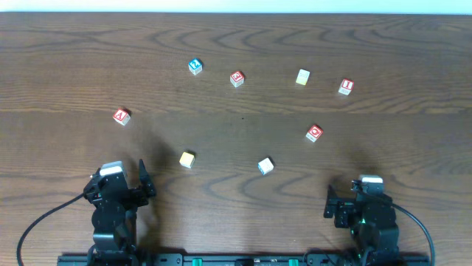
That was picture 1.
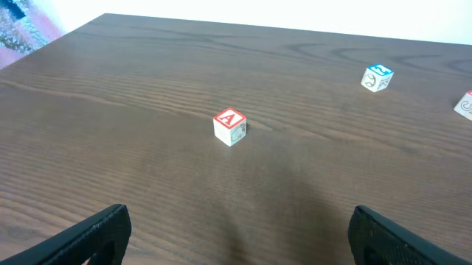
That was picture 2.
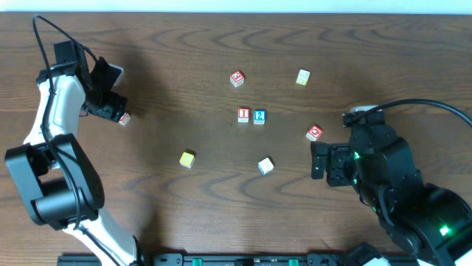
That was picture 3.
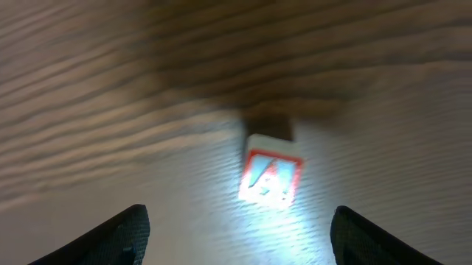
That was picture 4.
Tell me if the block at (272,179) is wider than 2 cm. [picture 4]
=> Yes.
